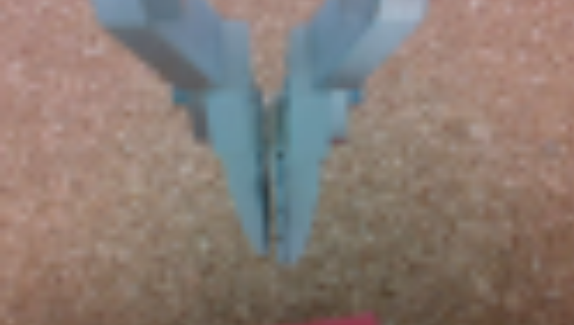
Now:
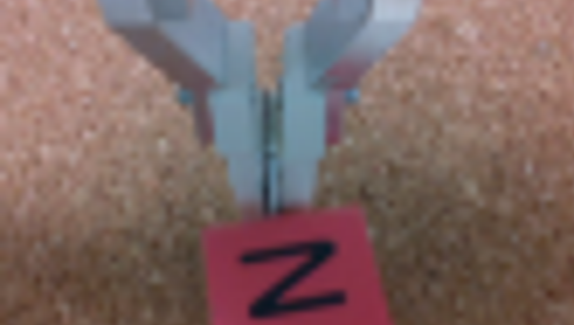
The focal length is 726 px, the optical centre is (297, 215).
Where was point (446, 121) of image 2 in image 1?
[459, 218]
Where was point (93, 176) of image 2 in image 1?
[140, 273]
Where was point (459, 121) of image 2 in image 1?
[472, 218]
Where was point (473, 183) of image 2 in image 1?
[484, 279]
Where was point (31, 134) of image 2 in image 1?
[86, 234]
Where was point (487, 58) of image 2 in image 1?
[499, 156]
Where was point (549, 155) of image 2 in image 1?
[556, 252]
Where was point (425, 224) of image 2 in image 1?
[439, 320]
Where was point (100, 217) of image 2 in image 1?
[146, 313]
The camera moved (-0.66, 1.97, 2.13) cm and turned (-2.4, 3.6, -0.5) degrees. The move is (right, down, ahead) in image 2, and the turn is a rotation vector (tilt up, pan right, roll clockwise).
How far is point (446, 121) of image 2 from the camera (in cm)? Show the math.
Same point in image 1: (459, 218)
Lens distortion: small
Without the rotation = (459, 218) rotated by (2.4, -3.6, 0.5) degrees = (412, 189)
Shift in y = 189 - 121 = 68 px
Pixels from centre = 189 - 215 = -26 px
Depth = (focal length × move down - pixels from centre × move ahead) / shift = (726 × 1.97 - (-26) × 2.13) / 68 = (1430.22 - (-55.38)) / 68 = 1485.6 / 68 = 21.8 cm
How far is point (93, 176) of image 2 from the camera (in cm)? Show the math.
Same point in image 1: (140, 273)
Lens distortion: small
Without the rotation = (140, 273) rotated by (2.4, -3.6, 0.5) degrees = (92, 242)
Shift in y = 242 - 176 = 66 px
Pixels from centre = 242 - 215 = 27 px
Depth = (focal length × move down - pixels from centre × move ahead) / shift = (726 × 1.97 - 27 × 2.13) / 66 = (1430.22 - 57.51) / 66 = 1372.71 / 66 = 20.8 cm
